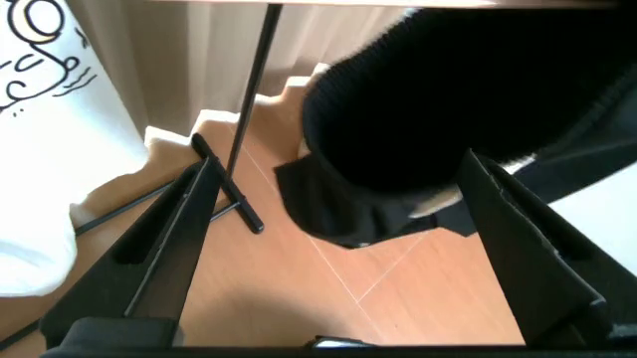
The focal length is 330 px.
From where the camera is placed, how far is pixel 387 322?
1.116m

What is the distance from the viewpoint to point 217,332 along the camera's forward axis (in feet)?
3.050

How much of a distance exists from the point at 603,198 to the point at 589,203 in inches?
1.89

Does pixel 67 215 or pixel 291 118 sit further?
pixel 291 118

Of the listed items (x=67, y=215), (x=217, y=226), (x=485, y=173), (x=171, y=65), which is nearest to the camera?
(x=485, y=173)

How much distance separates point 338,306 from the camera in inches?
42.48

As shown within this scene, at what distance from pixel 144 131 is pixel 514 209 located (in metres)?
1.120

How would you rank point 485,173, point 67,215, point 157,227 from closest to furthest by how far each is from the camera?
1. point 157,227
2. point 485,173
3. point 67,215

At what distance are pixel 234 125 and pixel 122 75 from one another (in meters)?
0.479

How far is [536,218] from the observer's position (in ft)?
0.359

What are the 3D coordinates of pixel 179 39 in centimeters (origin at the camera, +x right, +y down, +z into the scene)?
(-29.9, -30.2, 70.3)

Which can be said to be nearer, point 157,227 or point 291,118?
point 157,227

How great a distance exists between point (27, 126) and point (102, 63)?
23.7 cm

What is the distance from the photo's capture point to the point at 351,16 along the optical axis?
1.189 m

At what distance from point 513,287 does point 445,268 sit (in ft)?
4.248

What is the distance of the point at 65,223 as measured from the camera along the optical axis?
620 millimetres

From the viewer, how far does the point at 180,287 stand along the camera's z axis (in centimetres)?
11.8

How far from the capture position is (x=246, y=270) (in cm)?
102.5

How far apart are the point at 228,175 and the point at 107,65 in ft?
1.572

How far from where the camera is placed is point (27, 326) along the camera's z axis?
77.0 cm

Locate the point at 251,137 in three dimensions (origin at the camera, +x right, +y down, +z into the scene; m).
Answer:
(-0.249, -0.153, 1.229)

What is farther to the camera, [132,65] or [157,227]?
[132,65]

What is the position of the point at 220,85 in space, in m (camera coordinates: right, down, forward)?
(-0.313, -0.302, 1.051)
